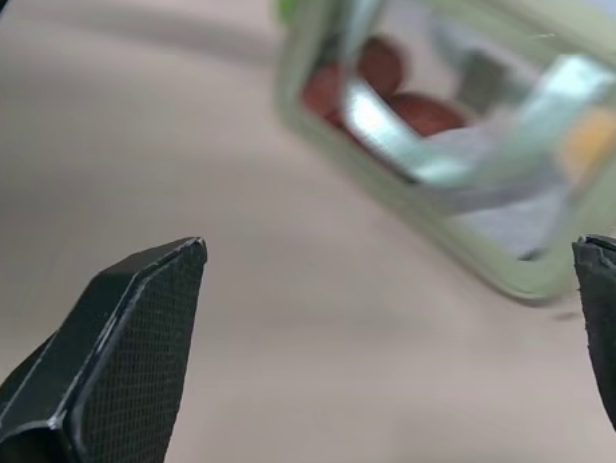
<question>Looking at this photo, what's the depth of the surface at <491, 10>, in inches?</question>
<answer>10.8 in</answer>
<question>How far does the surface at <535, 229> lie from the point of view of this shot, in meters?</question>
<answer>0.292 m</answer>
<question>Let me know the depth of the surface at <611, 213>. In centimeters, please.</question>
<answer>26.1 cm</answer>
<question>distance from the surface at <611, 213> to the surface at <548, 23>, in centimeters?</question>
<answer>10.3 cm</answer>
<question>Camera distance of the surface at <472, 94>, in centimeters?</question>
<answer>32.7 cm</answer>
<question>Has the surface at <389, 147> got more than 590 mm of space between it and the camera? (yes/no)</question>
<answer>No</answer>
